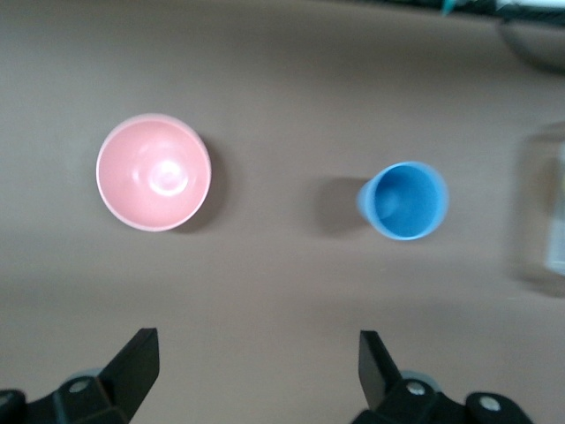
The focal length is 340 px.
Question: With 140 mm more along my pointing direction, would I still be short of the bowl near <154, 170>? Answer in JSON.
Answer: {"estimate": true}

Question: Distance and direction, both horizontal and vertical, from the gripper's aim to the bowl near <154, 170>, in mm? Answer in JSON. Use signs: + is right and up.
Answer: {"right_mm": -159, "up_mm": 83}

